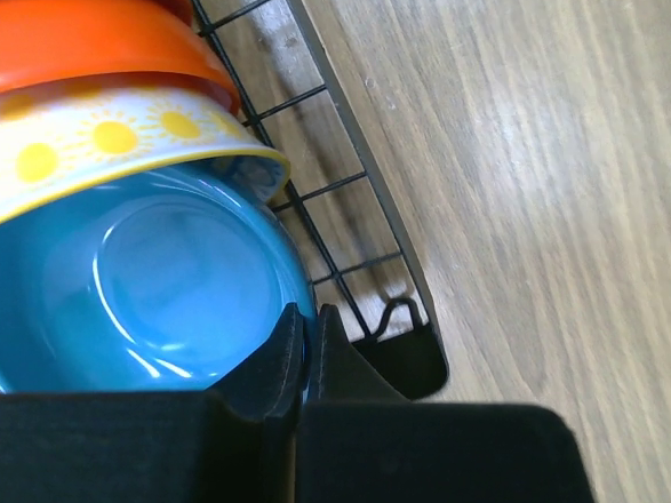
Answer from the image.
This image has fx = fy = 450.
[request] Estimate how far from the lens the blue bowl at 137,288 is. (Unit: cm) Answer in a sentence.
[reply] In camera coordinates, the blue bowl at 137,288 has a depth of 16.4 centimetres.
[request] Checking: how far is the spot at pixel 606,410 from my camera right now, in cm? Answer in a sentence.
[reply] The camera sees the spot at pixel 606,410 at a depth of 22.9 centimetres.
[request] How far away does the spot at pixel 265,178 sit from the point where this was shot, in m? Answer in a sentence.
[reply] The spot at pixel 265,178 sits 0.161 metres from the camera.
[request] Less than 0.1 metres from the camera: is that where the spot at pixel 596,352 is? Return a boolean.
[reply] false
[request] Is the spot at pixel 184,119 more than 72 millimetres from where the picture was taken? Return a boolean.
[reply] true
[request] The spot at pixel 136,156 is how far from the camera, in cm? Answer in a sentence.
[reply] From where the picture was taken, the spot at pixel 136,156 is about 9.7 centimetres away.
